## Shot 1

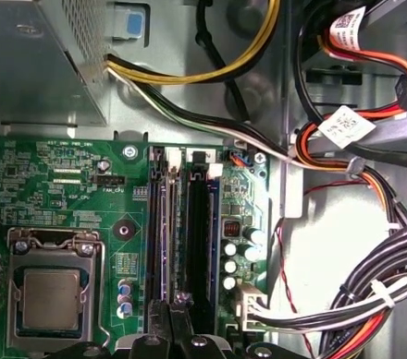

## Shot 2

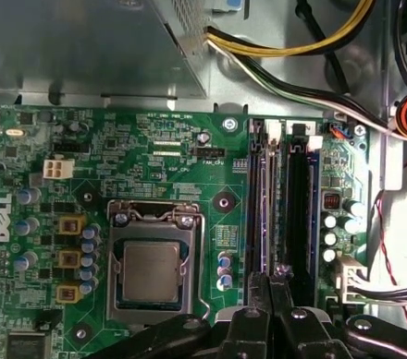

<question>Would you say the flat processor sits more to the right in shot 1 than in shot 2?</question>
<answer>No</answer>
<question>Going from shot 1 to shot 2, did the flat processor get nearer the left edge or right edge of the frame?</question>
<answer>Right edge</answer>
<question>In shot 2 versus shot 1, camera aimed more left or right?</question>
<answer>Left</answer>
